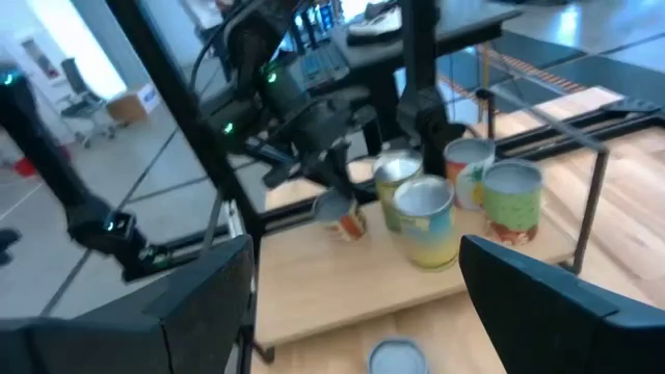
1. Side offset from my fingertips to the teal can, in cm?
Should be 6.1 cm right.
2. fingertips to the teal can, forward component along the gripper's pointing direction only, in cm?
The teal can: 18.4 cm.
